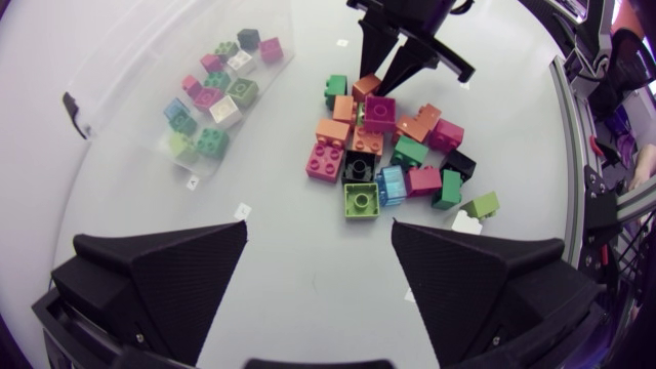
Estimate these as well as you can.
Query: Is the pink brick seen at column 322, row 168 narrow enough to grasp if the fingers open to 5 cm?
Result: yes
Query: From the pink brick seen at column 322, row 168 to the lime green brick seen at column 361, row 193: what is the 3D move in camera-relative left/right, up/down and forward/back?
Result: 3.8 cm to the right, 2.4 cm down, 0.8 cm back
Query: Is the lime green brick seen at column 361, row 193 narrow enough for gripper fingers that max out at 1.3 cm?
Result: no
